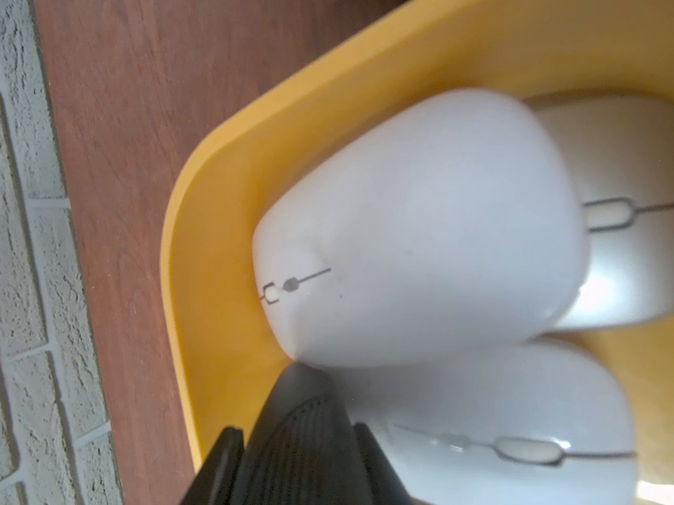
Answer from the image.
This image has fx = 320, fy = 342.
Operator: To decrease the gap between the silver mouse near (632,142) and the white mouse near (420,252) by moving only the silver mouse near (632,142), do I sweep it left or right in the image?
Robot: left
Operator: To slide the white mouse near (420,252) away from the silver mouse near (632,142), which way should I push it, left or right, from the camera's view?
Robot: left
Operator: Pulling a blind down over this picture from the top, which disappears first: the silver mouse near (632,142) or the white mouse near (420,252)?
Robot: the silver mouse
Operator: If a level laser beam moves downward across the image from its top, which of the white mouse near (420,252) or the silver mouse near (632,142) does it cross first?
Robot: the silver mouse
